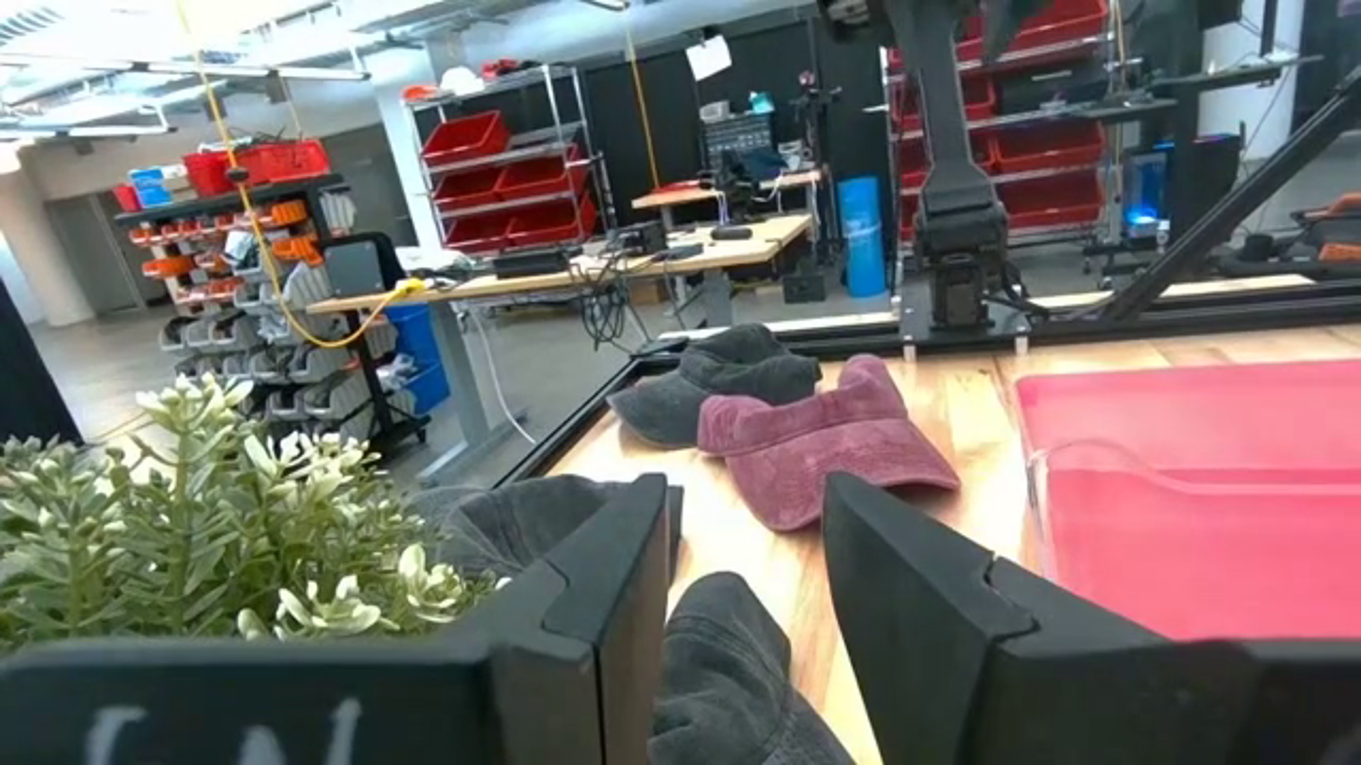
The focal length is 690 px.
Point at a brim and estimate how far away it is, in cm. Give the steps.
Position in the image: (877, 449)
Endpoints: (742, 496), (932, 448)
Apparent span = sqrt((932 - 742)^2 + (496 - 448)^2) = 196 px
Actual span: about 13.5 cm
Distance = focal length * actual span / apparent span = 690 * 13.5 / 196 = 47.5 cm
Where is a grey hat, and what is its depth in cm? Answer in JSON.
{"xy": [734, 719], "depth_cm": 26.8}
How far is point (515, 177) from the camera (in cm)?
422.3
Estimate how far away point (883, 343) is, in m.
0.753
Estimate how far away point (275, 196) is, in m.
2.677
